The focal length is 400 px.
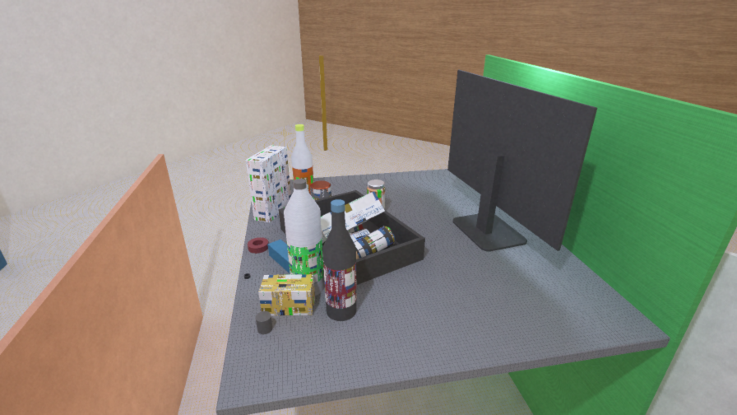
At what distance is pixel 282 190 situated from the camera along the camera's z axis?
1.447m

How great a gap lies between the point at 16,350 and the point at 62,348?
14.1 centimetres

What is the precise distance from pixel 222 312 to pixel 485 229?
4.662 ft

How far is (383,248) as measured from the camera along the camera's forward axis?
1.152 meters

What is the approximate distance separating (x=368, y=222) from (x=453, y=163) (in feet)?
1.325

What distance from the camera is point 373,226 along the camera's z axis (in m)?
1.366

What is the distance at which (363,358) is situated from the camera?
860mm

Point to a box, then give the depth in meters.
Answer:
(269,182), 1.351 meters

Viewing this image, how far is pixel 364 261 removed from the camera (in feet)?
3.499

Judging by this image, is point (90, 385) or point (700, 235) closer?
point (700, 235)

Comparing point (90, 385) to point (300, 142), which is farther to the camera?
point (300, 142)

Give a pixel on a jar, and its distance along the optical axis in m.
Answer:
[374,242], 1.134 m

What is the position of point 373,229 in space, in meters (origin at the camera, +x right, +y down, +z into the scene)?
(0.015, 0.074, 1.351)

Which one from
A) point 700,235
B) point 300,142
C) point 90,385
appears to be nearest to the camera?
point 700,235

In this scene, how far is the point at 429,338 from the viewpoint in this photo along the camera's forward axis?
0.914 meters

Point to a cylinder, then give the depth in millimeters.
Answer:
[264,322], 906 millimeters

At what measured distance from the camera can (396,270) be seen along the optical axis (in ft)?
3.760

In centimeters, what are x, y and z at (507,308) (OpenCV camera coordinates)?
(35.0, 25.5, 100.4)

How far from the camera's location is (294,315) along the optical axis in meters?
0.977

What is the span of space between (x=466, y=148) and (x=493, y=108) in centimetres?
20.5
